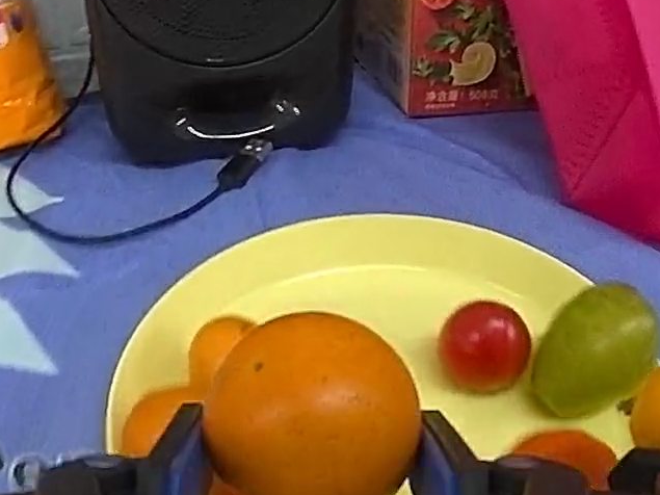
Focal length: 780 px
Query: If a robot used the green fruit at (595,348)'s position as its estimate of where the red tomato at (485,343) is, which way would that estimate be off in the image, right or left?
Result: Right.
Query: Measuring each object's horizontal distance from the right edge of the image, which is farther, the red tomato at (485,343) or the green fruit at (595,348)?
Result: The red tomato.
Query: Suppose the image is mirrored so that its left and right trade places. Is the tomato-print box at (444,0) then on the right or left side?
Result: Left.
